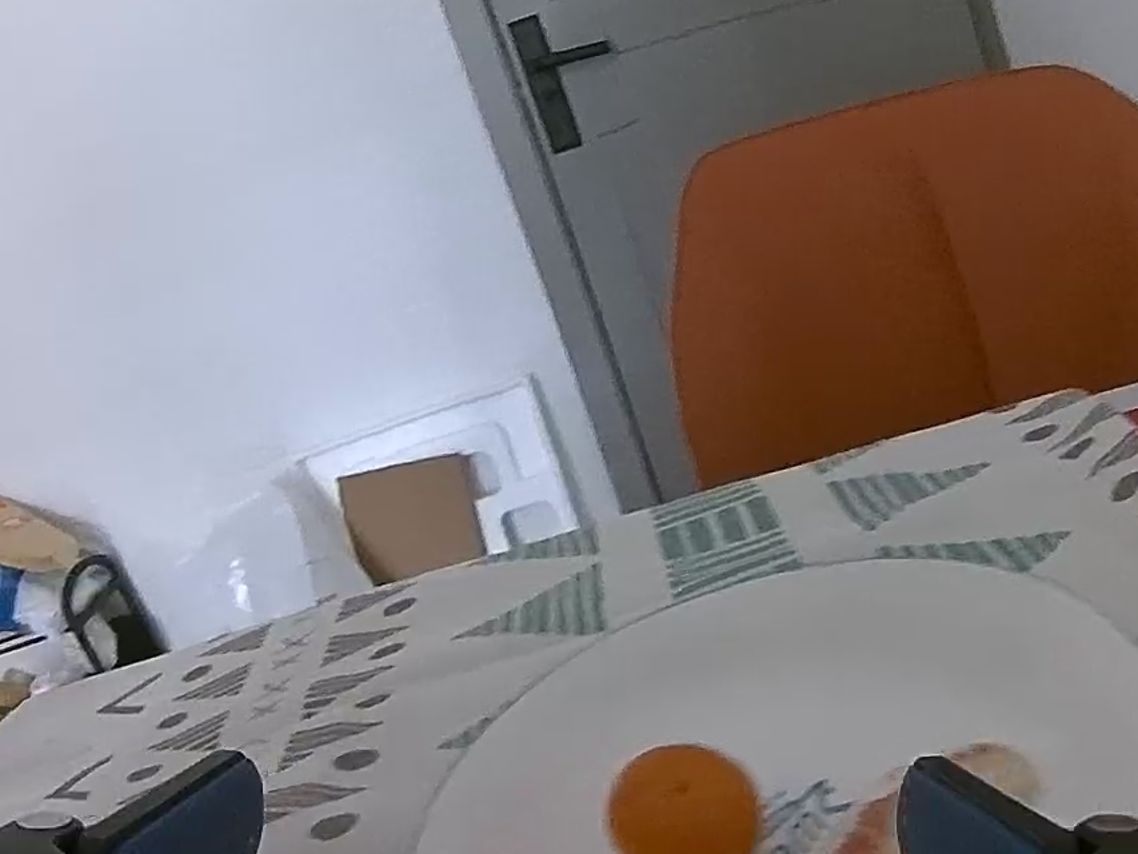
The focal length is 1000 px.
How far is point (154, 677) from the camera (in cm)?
55.2
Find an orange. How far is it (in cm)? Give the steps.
Position in the image: (682, 818)
Edges: (612, 794), (757, 843)
Size in pixels = √((757 - 612)² + (843 - 794)²) = 153 px
Real size ≈ 4.2 cm
Distance = focal length · real size / size in pixels = 1000 · 4.2 / 153 = 27.5 cm
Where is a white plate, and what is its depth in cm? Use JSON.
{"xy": [838, 674], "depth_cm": 31.1}
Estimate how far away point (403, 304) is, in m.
1.71
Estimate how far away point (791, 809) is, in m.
0.28
